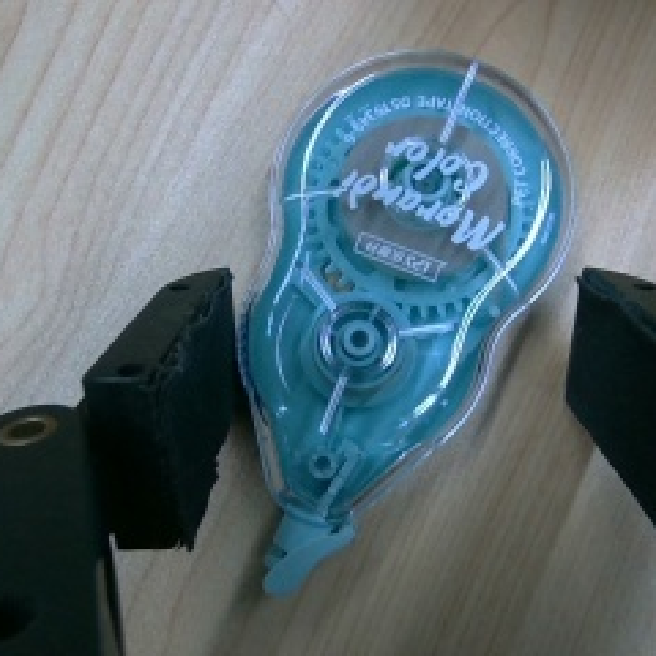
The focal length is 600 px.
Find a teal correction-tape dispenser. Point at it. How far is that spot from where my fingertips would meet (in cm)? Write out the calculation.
Where the fingertips would meet: pixel (390, 302), depth ≈ 10.8 cm
Teal correction-tape dispenser: pixel (422, 184), depth ≈ 9.2 cm
Ahead = object depth − fingertip depth = 9.2 − 10.8 = -1.6 cm
Right of the fingertips ≈ 0.4 cm
Down from the fingertips ≈ -1.8 cm
Straight-line distance = √(ahead² + right² + down²) = √((-1.6)² + 0.4² + (-1.8)²) = 2.4 cm
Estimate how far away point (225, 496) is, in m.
0.103
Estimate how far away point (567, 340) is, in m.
0.108
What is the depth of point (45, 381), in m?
0.106
